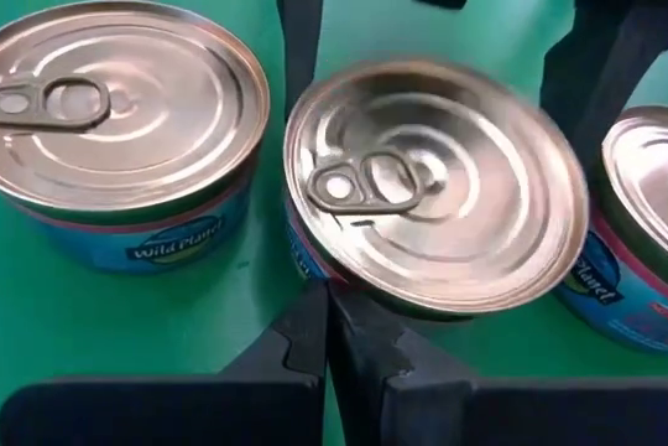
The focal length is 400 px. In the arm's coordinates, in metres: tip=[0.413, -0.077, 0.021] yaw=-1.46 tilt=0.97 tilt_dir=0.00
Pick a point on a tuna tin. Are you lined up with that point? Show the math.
Tuna tin: at (437, 206)
Spot straight below the gripper: (331, 296)
Gap right in the image ≈ 0.024 m
Gap up in the image ≈ 0.016 m
Image right, in the arm's axes = (cos(yaw), sin(yaw)) = (cos(-1.46), sin(-1.46)) = (0.111, -0.994)
Image up, in the arm's axes = (-sin(yaw), cos(yaw)) = (0.994, 0.111)
Move = gap right × image right + gap up × image up = 0.024 × (0.111, -0.994) + 0.016 × (0.994, 0.111) = (0.019, -0.022) m
Goal = tip + move = (0.413, -0.077) + (0.019, -0.022) = (0.432, -0.099) m
Length of the move = √(0.019² + (-0.022)²) = 0.029 m
Lined up (within 0.02 m)? 0.029 ≥ 0.02, so no
